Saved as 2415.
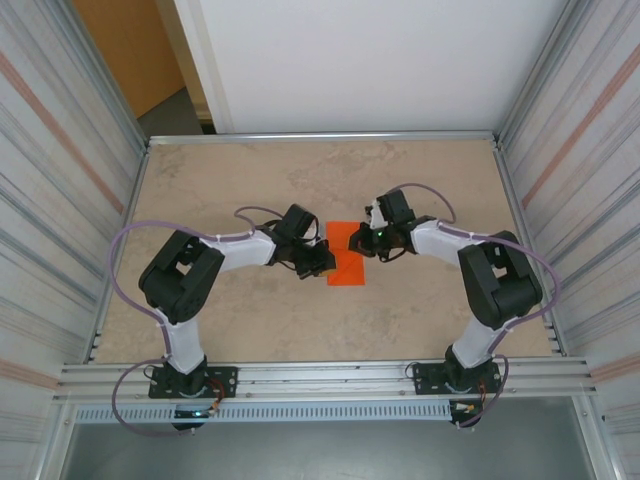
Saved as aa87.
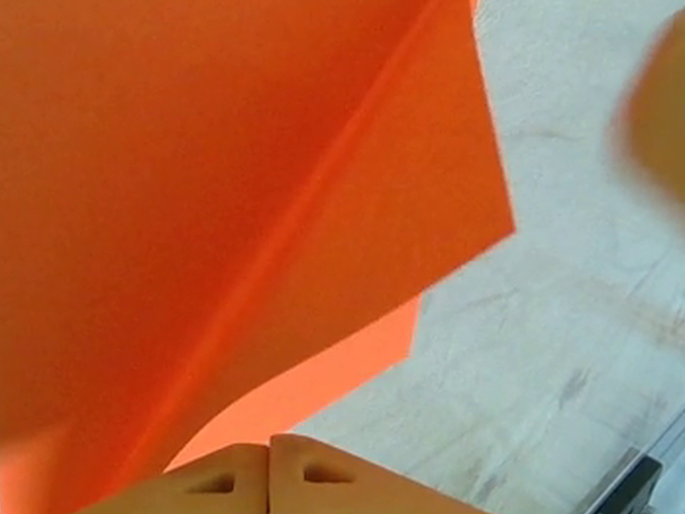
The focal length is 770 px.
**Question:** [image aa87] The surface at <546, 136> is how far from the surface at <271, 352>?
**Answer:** The distance is about 9.9 centimeters.

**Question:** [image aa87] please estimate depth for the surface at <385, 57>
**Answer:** 12.5 centimeters or so.

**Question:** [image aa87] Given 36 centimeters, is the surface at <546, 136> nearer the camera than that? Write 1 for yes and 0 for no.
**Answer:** 1

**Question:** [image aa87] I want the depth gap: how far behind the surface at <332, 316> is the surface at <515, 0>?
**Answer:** 2.6 centimeters more distance.

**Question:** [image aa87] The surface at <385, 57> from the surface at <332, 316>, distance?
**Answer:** Around 4.3 centimeters.

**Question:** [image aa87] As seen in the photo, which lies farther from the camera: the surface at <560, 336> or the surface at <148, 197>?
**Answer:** I'd go with the surface at <560, 336>.

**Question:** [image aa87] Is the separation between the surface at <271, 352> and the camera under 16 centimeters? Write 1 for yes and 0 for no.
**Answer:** 1

